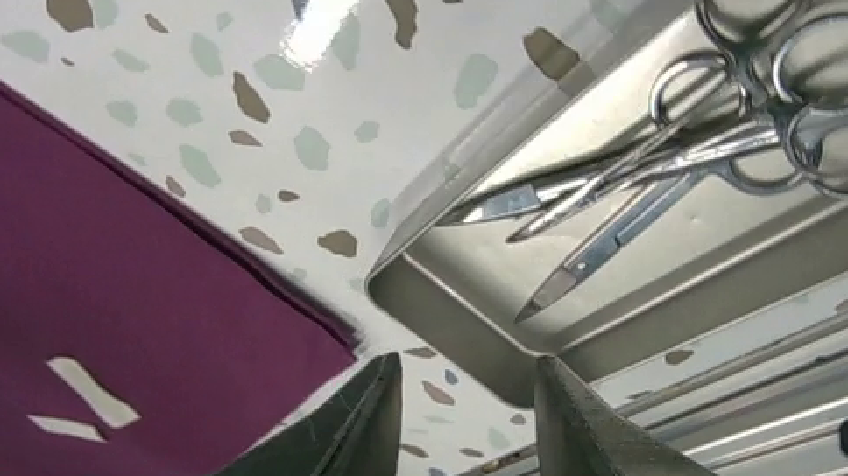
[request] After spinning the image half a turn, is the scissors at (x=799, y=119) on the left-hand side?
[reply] yes
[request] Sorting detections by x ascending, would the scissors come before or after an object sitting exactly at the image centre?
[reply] after
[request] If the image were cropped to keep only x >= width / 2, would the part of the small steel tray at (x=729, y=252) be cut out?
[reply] no
